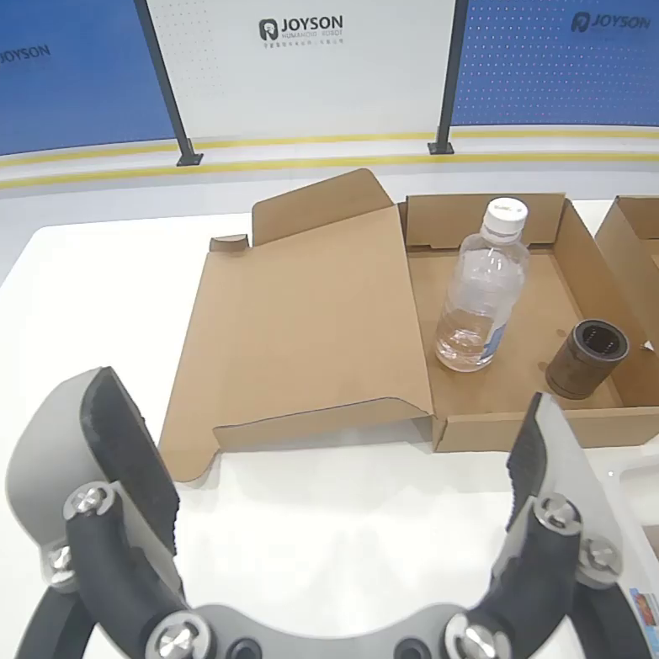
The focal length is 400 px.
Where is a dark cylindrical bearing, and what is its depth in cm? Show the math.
Location: (595, 345)
Opposite edges: (564, 340), (606, 377)
Apparent size = √((606 - 564)² + (377 - 340)²) = 56 px
Actual size ≈ 5.0 cm
Depth = focal length × actual size / apparent size = 400 × 5.0 / 56 = 35.7 cm
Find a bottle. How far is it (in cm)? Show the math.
Location: (491, 271)
Opposite edges: (453, 274), (519, 295)
Apparent size = √((519 - 453)² + (295 - 274)²) = 69 px
Actual size ≈ 5.7 cm
Depth = focal length × actual size / apparent size = 400 × 5.7 / 69 = 33.0 cm
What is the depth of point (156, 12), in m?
1.810
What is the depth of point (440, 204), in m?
0.509
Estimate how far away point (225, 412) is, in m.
0.409
